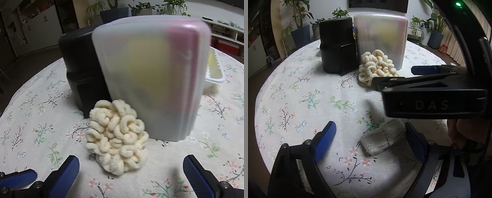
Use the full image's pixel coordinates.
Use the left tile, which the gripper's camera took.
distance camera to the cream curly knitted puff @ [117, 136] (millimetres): 119
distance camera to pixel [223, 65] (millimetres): 267
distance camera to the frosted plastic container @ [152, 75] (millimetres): 107
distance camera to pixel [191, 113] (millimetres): 120
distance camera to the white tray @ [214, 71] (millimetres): 221
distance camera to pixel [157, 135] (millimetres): 146
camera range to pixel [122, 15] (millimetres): 1702
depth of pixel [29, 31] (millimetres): 2656
